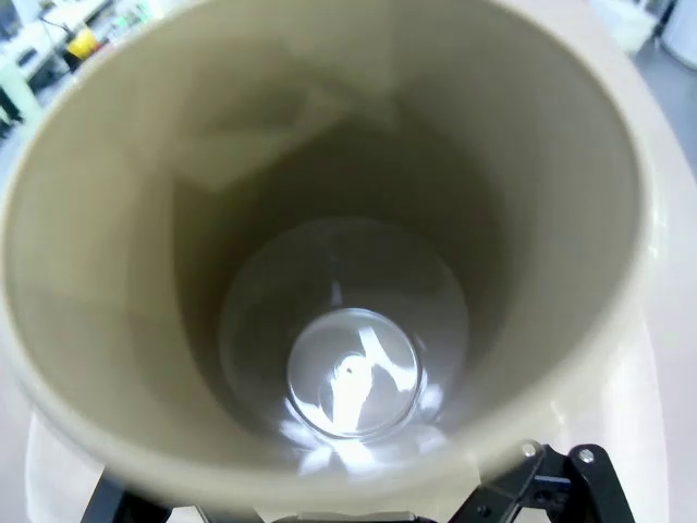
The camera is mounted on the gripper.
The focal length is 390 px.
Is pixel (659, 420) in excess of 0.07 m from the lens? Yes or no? Yes.
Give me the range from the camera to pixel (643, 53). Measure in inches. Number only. 69.0
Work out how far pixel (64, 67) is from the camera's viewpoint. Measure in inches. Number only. 24.2
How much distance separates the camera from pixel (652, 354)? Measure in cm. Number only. 17.6
